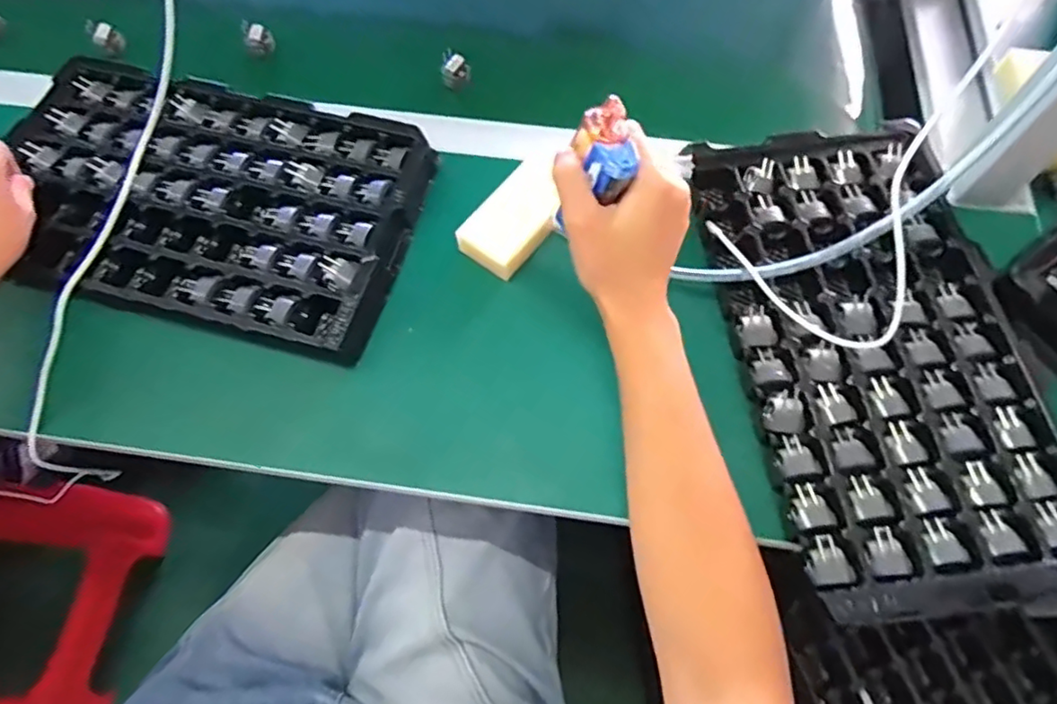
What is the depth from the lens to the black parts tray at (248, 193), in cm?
51.1
